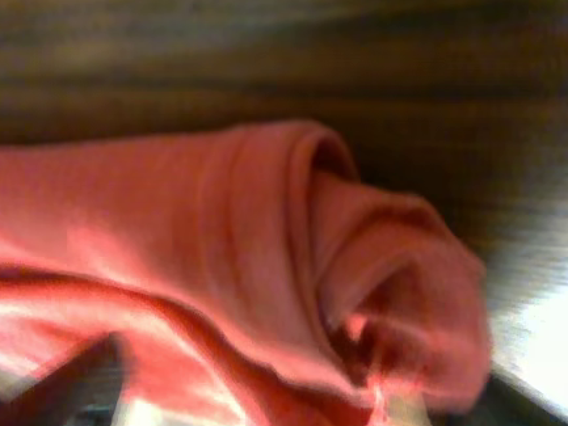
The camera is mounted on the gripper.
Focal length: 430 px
Question: on the wrist cam picture how far up or down is the cloth at (281, 278) from where the fingers aim
Answer: Up 3.1 cm.

